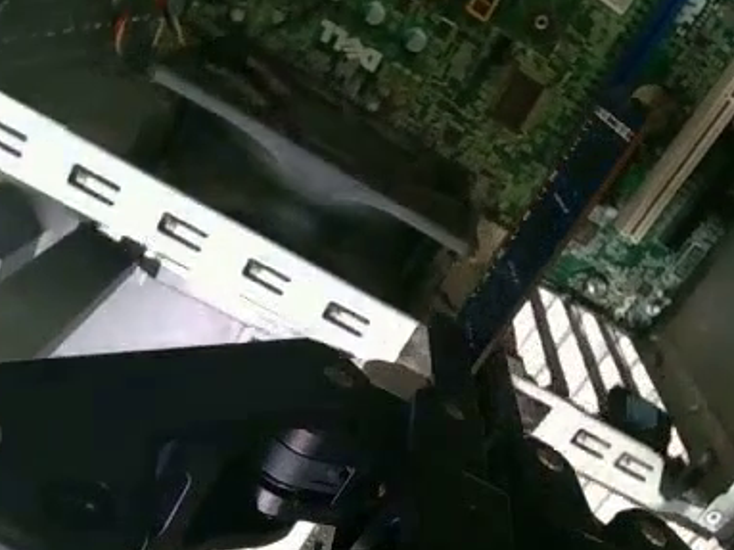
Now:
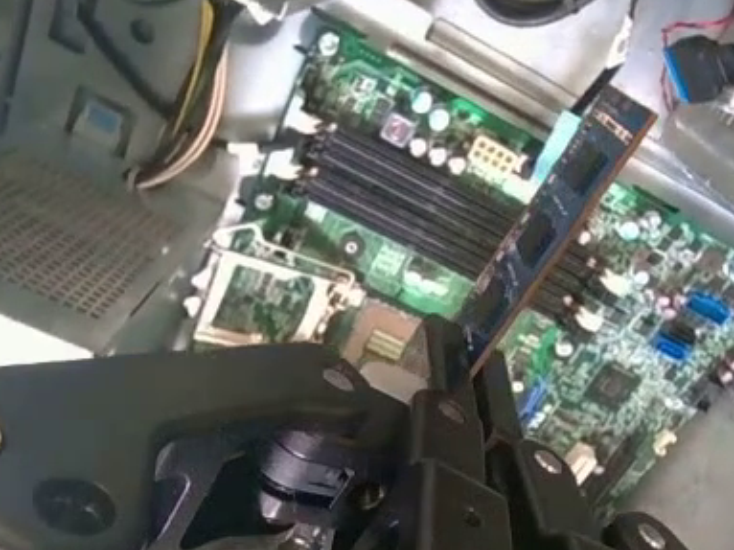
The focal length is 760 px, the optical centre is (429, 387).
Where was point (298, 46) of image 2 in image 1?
out of view
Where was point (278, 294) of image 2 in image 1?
out of view
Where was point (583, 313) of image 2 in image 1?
out of view
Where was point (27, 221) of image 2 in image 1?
out of view
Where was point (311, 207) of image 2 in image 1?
out of view
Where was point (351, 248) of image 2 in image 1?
out of view
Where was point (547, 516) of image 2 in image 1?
on the gripper
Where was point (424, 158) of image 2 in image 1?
out of view
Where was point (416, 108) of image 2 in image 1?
out of view
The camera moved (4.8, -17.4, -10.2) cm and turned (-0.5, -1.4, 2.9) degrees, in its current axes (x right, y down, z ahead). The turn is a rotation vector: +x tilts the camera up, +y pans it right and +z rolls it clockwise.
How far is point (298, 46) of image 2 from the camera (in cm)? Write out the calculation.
Match in image 1: out of view, so can't triangulate
Depth by eye ~ 31.3 cm
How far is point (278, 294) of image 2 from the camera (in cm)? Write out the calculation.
Match in image 1: out of view, so can't triangulate
Depth by eye ~ 35.9 cm
